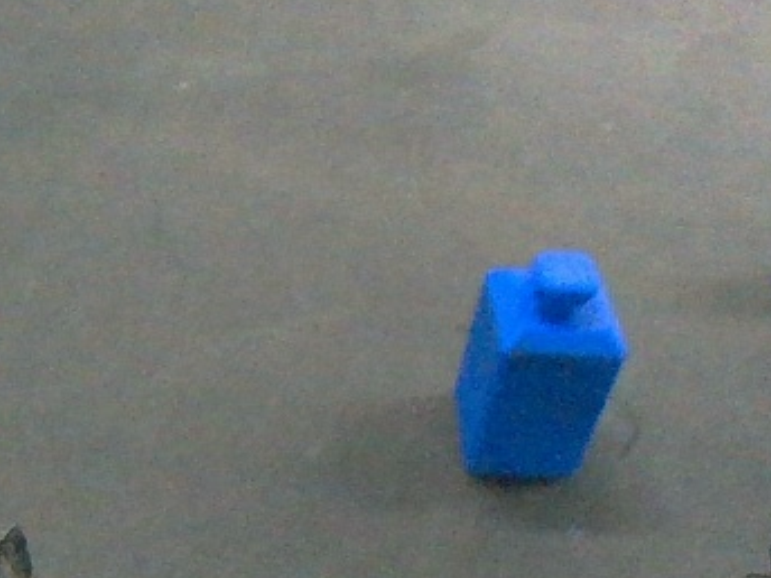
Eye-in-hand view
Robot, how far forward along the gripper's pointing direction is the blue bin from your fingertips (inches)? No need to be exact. About 8 inches along the axis.
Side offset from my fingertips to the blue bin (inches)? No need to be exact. Roughly 3 inches to the right for the blue bin.
